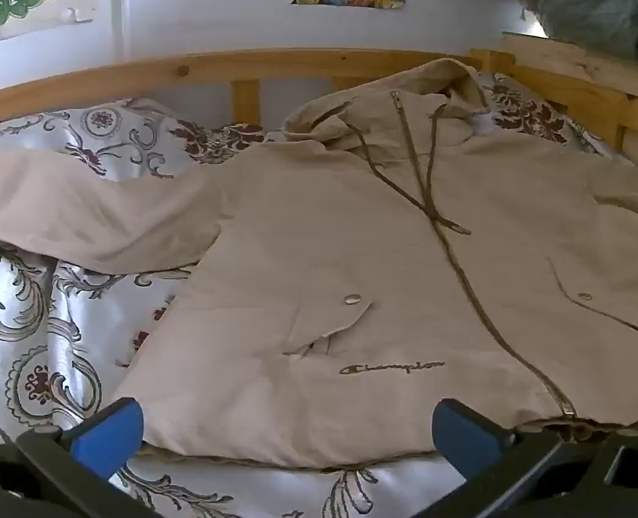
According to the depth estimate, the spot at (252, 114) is 0.761 metres from the camera.
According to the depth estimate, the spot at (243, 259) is 0.443 metres from the camera.
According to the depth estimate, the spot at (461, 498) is 0.065 metres from the camera.
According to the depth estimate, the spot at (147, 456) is 0.246 metres from the camera.
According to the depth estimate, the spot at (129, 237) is 0.445 metres from the camera.
